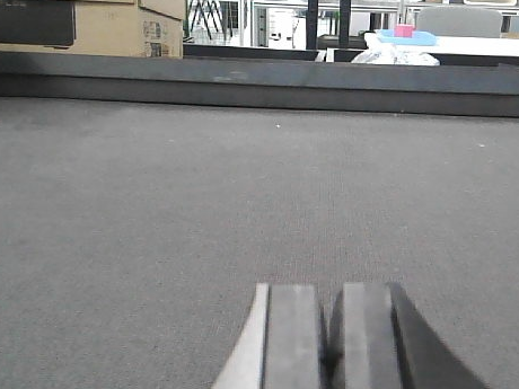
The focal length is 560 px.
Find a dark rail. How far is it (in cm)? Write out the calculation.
Pixel: (327, 84)
Edges: (326, 110), (327, 63)
Apparent size = sqrt((327 - 326)^2 + (110 - 63)^2) = 47 px
Physical size ≈ 7.7 cm
Depth = focal length * physical size / apparent size = 560 * 7.7 / 47 = 91.7 cm
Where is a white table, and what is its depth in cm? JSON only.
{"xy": [508, 45], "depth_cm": 216.6}
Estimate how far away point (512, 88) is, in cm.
93.6
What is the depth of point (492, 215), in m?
0.573
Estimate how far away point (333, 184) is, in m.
0.640
